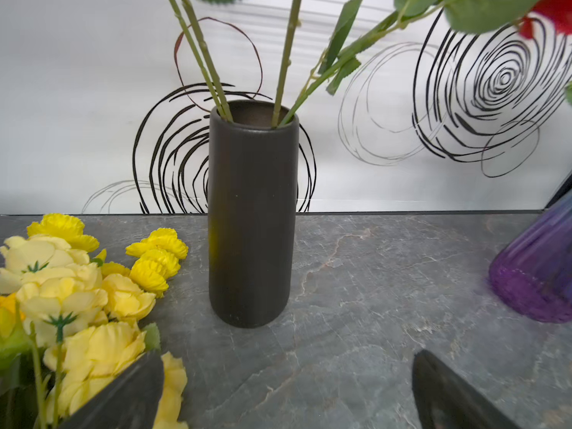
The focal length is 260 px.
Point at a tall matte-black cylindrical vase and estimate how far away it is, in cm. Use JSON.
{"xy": [251, 218], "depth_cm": 21.5}
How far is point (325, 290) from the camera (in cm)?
34.7
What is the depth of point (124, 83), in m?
0.363
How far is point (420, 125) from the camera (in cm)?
46.9
